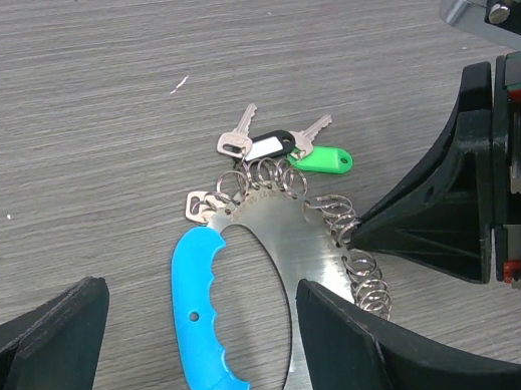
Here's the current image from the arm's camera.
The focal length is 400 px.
In a frame centered on the green-tagged key at (324, 159) with image x pointing right, is the x coordinate of the blue segment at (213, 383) negative or positive?
a) negative b) positive
a
In image coordinates where y increases downward, which object has the smaller y value: the blue segment or the green-tagged key at (324, 159)?
a) the blue segment b) the green-tagged key
b
In top-left-origin pixel coordinates, would checking whether the y of the blue segment exceeds the y of the small silver key at (235, 144) return true?
a) no b) yes
b
Which direction, left or right, must x grow across the image so that the blue segment gets a larger x than the green-tagged key at (324, 159)?
a) left b) right
a
